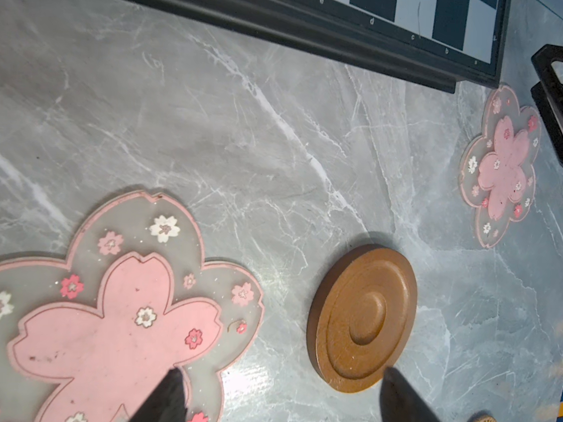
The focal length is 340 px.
Looking at this frame, how far are the fingertips from the pink flower-shaped coaster at 54,341? [inches] Number only.
=> 5.0
Give the horizontal offset in the image from the fingertips to the brown round coaster at 366,295. [inches] Number only. Positive means right.
=> +2.7
how far till the fingertips are even with the brown round coaster at 366,295
[inches] Number only.
=> 5.5
